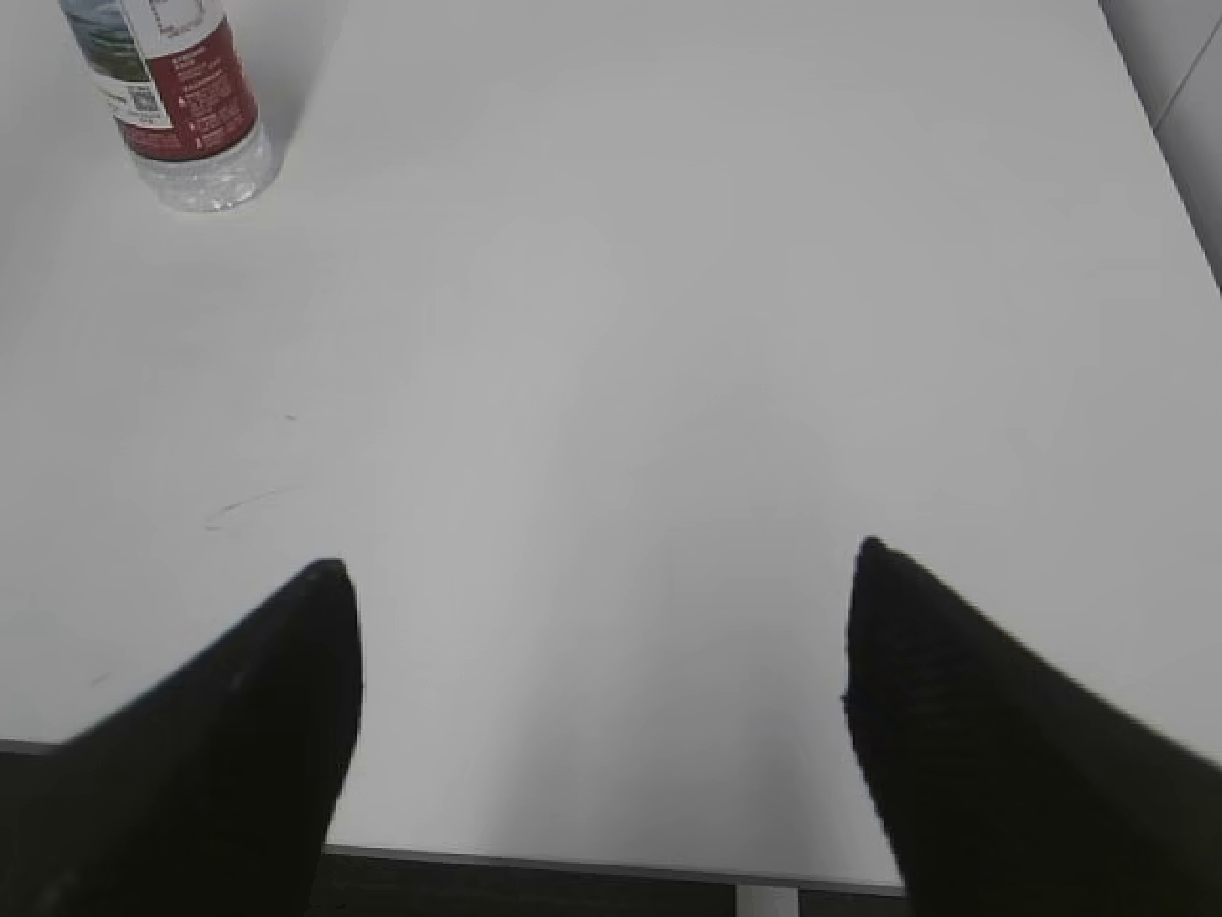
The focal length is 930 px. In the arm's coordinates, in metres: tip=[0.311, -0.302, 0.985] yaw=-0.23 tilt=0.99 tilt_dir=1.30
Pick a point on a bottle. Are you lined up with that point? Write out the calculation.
Bottle: at (182, 96)
Spot straight below the gripper: (555, 869)
Gap right in the image: about -0.168 m
Gap up in the image: about 0.302 m
Image right, in the arm's axes = (cos(yaw), sin(yaw)) = (cos(-0.23), sin(-0.23)) = (0.974, -0.228)
Image up, in the arm's axes = (-sin(yaw), cos(yaw)) = (0.228, 0.974)
Move = gap right * image right + gap up * image up = -0.168 * (0.974, -0.228) + 0.302 * (0.228, 0.974) = (-0.095, 0.332) m
Target = tip + move = (0.311, -0.302) + (-0.095, 0.332) = (0.216, 0.030) m
Length of the move = sqrt((-0.095)^2 + 0.332^2) = 0.345 m
Lined up (within 0.02 m)? 0.345 >= 0.02, so no
